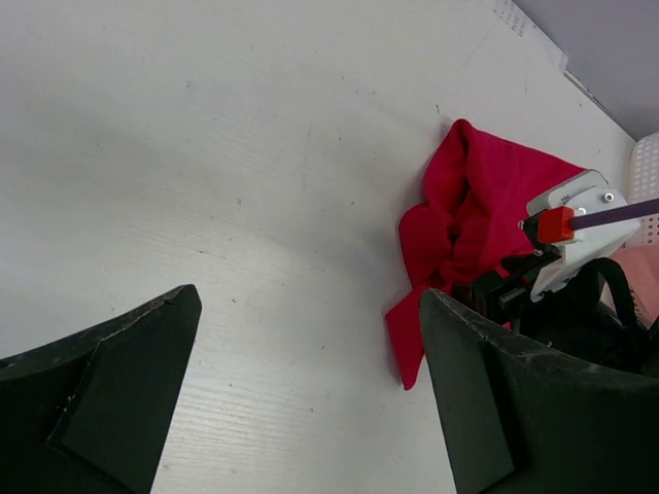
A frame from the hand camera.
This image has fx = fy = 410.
Q1. How far back from the lens is the point at (298, 428) in millimetres?
A1. 351 millimeters or so.

Q2. How far back from the lens is the point at (429, 93) in millimetres?
A2. 447 millimeters or so.

Q3. How far back from the lens is the point at (583, 81) in millimetres?
A3. 641 millimeters or so.

Q4. How far back from the lens is the point at (513, 407) in millimetres?
A4. 77 millimeters or so.

Q5. How far back from the lens is the point at (76, 120) in millimetres?
A5. 279 millimeters or so.

Q6. How far back from the lens is the point at (220, 223) in millimetres?
A6. 326 millimeters or so.

Q7. What's the distance from my viewpoint to the point at (87, 234) in millimetres?
A7. I'd say 279 millimeters.

Q8. how far is it the point at (76, 120) to the point at (220, 223)
Give it in millimetres.
A8. The distance is about 122 millimeters.

